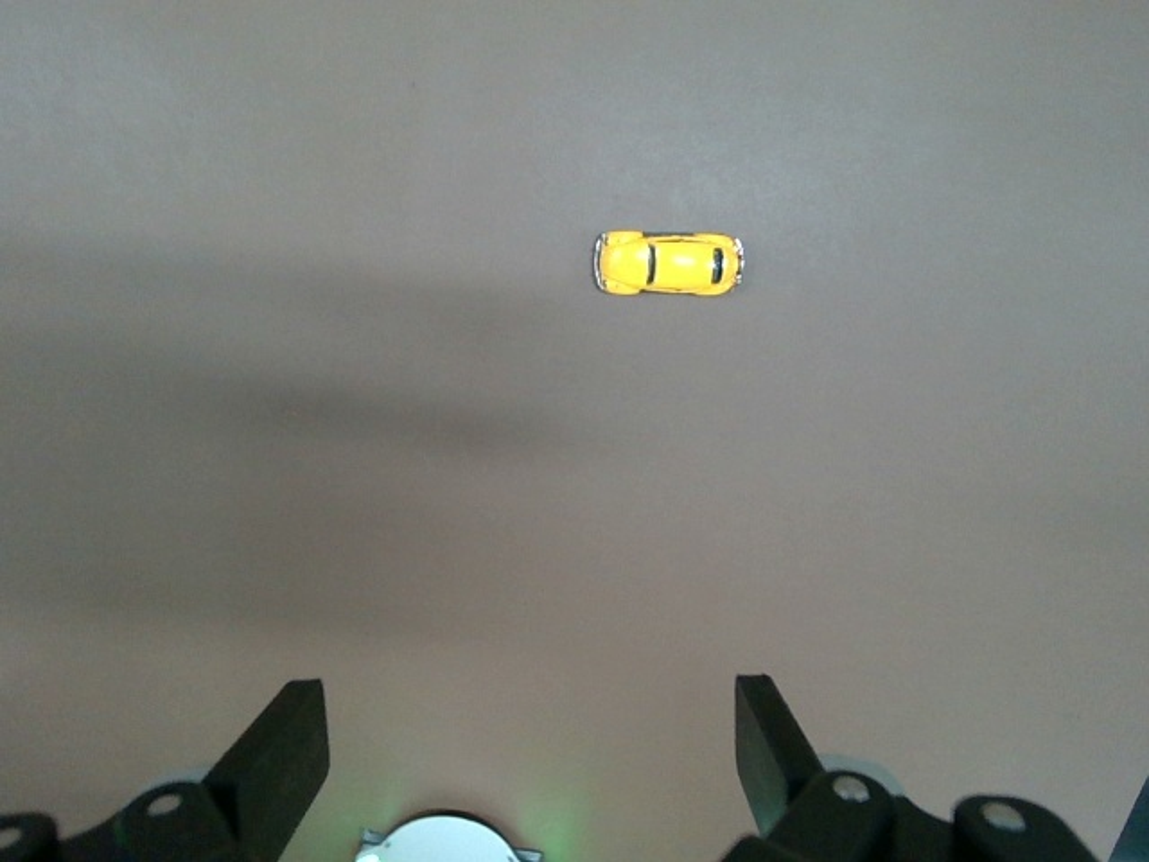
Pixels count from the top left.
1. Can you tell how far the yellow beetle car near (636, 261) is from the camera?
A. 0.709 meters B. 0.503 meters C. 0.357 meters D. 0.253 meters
B.
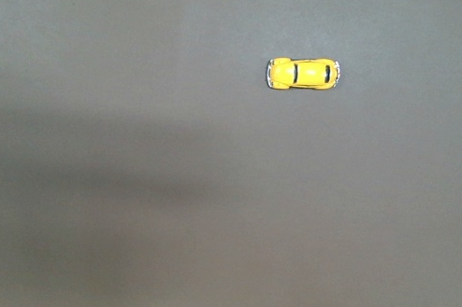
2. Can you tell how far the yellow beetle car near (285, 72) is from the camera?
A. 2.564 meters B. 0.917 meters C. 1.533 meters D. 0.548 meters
D.
